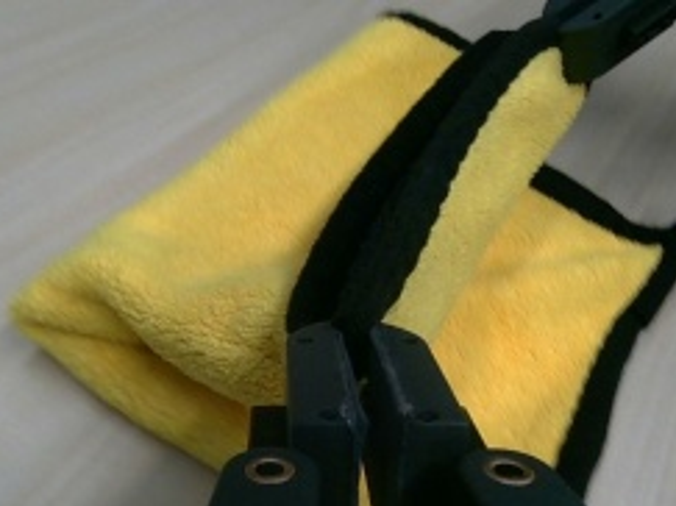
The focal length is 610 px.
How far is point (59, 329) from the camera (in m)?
0.167
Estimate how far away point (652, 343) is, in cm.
22.2
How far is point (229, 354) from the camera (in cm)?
14.6
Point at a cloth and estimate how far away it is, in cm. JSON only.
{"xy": [382, 201], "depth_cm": 16.8}
